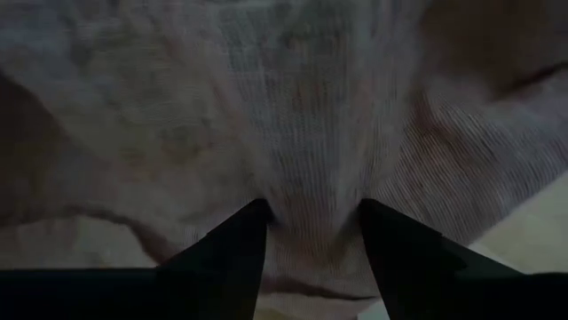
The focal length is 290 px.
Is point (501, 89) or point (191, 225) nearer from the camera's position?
point (501, 89)

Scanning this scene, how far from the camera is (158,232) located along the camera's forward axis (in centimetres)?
14.8

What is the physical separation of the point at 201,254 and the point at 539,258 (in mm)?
211

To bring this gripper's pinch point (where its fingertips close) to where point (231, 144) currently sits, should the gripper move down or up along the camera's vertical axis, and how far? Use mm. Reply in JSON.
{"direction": "up", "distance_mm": 26}

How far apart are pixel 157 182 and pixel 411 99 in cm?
12.6

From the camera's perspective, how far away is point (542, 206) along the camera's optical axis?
0.195 meters

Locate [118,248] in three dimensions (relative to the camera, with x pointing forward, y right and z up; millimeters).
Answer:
(145, -85, -44)

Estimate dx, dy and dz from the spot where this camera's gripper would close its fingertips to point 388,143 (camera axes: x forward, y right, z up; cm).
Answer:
(0.4, 3.0, 2.6)

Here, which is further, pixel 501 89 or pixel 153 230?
pixel 153 230

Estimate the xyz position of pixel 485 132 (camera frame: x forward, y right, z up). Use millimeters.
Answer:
(107, 75, 11)

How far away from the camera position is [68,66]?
13.1 centimetres

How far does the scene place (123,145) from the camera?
5.70 inches

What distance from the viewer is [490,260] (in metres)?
0.063

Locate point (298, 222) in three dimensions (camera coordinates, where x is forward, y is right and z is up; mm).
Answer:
(106, 5, -23)

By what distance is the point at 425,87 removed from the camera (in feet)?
0.376

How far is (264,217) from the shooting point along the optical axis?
0.314 ft

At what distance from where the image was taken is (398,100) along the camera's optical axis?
0.368 ft

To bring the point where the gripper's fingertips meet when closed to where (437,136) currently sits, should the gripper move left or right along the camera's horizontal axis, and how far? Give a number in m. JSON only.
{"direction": "right", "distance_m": 0.049}

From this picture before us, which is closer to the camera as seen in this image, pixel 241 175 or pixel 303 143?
pixel 303 143

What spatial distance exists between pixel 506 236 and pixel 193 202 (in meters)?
0.195

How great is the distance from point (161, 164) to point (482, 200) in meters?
0.145

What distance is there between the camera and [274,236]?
4.44 inches

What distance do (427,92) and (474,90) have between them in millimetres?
19

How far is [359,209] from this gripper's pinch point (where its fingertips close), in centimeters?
1.8

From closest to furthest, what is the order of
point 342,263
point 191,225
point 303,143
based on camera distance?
point 303,143
point 342,263
point 191,225

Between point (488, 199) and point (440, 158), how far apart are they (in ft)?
0.085

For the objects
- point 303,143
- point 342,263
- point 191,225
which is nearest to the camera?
point 303,143
